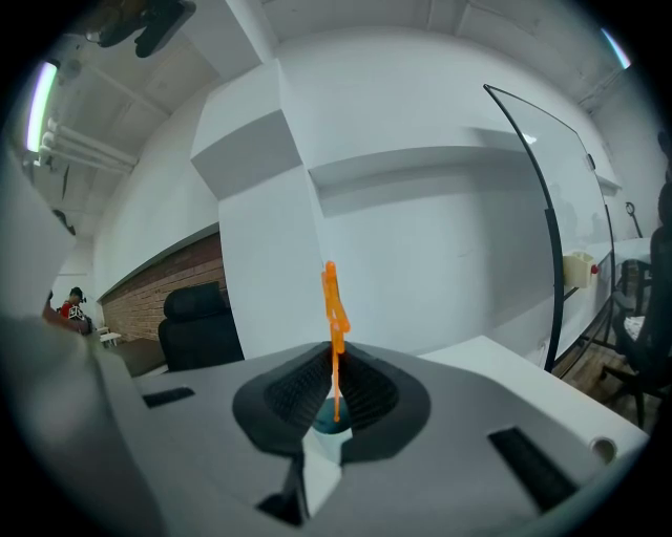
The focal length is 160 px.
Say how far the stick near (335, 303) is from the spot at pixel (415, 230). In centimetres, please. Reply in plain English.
It's about 64.4 cm.
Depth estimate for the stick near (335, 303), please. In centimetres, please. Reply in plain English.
It's about 10.4 cm away.
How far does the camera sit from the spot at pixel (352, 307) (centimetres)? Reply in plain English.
That's 66.3 cm.
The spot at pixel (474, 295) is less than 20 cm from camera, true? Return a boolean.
false
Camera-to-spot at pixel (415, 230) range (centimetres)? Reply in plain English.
I'd estimate 62.3 cm.
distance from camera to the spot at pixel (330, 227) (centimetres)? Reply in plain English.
Depth: 67.5 cm.
